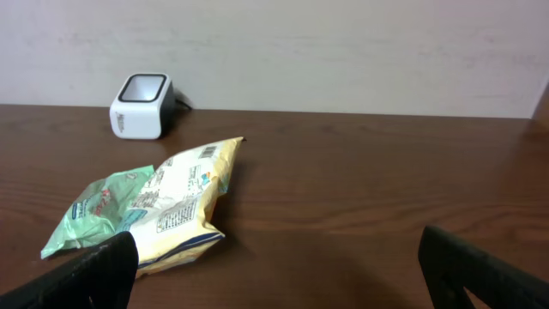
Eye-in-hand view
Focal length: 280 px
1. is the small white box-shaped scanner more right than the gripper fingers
nope
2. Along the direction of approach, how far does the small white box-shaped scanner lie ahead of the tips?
38.9cm
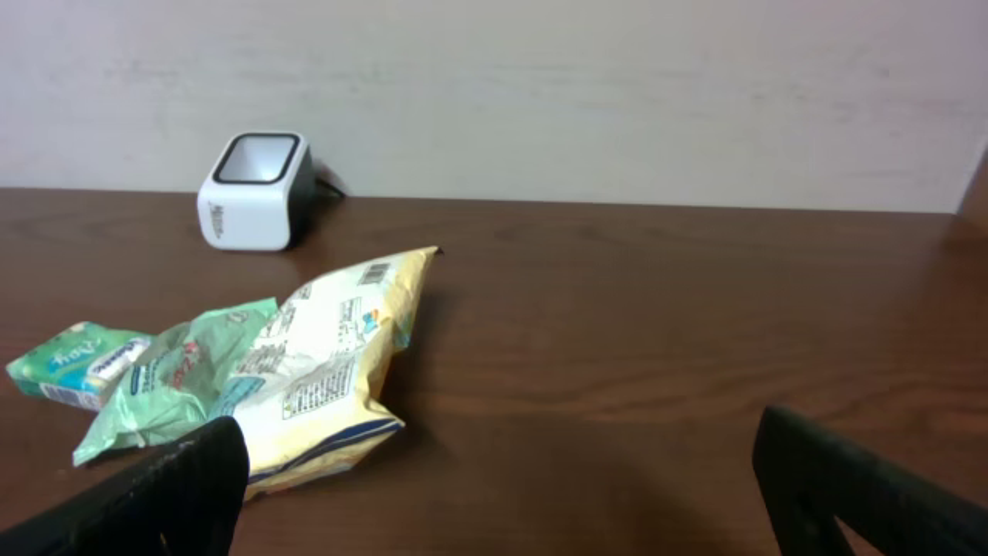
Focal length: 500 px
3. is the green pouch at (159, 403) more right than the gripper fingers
nope
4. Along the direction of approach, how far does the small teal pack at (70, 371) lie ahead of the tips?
18.0cm
